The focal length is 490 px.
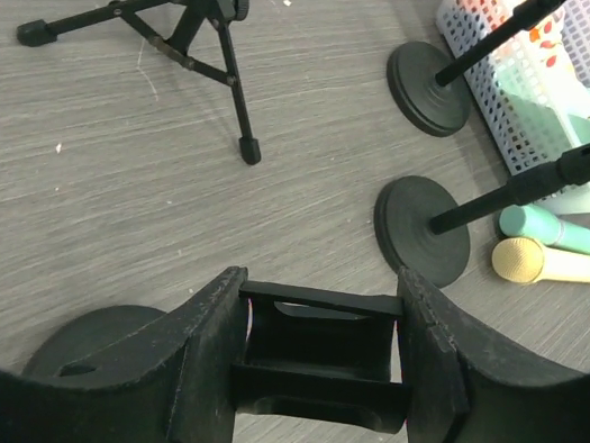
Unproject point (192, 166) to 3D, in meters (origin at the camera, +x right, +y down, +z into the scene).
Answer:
(-0.074, -0.040, 0.360)

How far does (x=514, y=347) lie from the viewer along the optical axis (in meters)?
0.085

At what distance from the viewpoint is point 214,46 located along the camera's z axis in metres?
0.405

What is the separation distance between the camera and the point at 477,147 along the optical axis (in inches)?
21.47

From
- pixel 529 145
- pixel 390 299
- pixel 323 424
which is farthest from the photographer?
pixel 529 145

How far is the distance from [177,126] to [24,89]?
3.85 inches

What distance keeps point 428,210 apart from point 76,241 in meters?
0.293

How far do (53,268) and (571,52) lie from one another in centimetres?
68.3

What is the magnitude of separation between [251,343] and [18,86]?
0.893 ft

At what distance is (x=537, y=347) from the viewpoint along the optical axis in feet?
1.607

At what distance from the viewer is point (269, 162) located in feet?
1.296

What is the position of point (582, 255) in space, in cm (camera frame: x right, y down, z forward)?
(33.0, 3.9, 53.4)

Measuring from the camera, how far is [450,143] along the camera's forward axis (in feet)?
1.715

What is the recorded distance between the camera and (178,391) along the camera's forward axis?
8.3cm

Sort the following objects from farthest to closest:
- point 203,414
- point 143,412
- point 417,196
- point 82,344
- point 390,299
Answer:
1. point 417,196
2. point 82,344
3. point 390,299
4. point 203,414
5. point 143,412

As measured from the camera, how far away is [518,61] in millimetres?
486

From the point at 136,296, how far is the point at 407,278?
8.86 inches

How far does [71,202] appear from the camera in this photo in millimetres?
310

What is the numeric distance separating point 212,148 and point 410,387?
0.954 ft

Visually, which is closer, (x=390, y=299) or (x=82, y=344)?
(x=390, y=299)

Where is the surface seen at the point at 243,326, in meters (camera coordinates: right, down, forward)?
(-0.014, 0.029, 0.136)

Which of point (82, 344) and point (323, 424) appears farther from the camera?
point (323, 424)

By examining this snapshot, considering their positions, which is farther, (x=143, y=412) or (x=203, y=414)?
(x=203, y=414)
